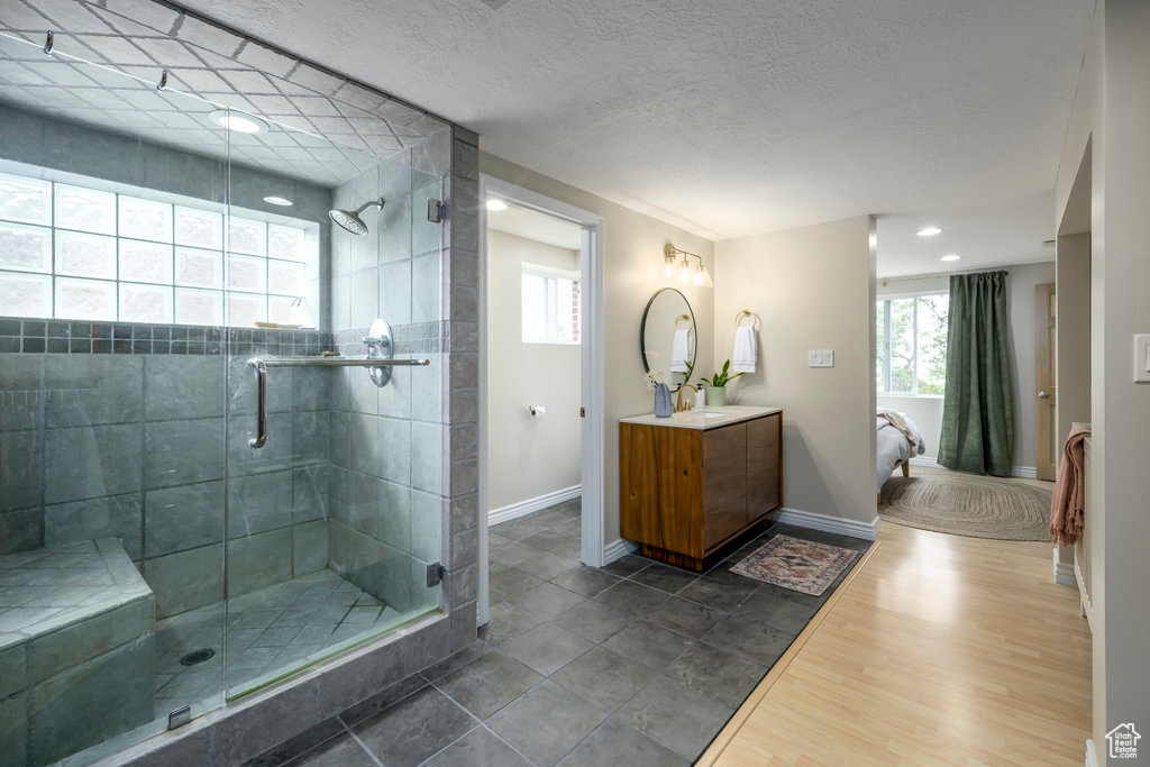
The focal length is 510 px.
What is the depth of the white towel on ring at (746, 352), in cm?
397.5
